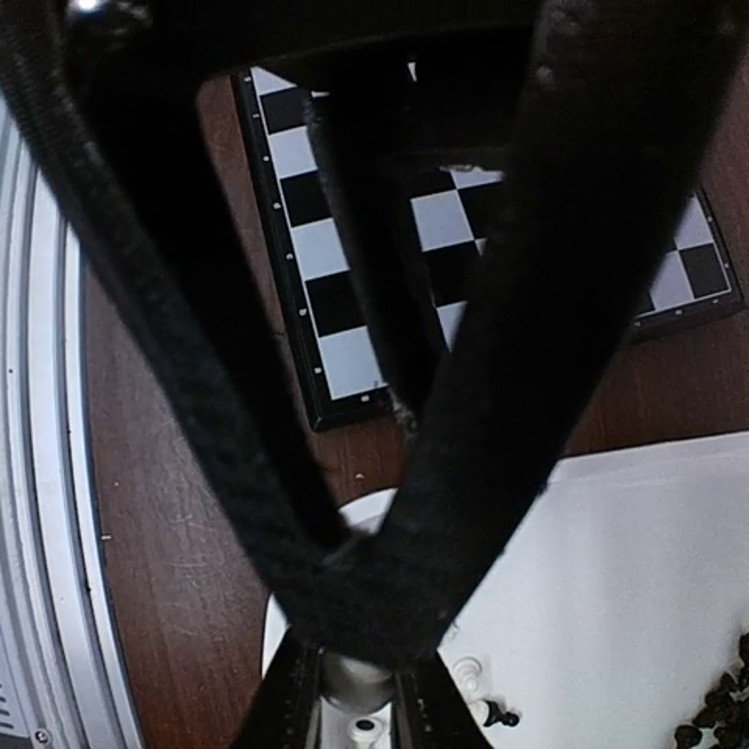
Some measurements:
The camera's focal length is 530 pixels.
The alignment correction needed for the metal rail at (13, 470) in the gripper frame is 8 in to the left and 3 in down.
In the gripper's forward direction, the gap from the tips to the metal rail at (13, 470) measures 7 in.
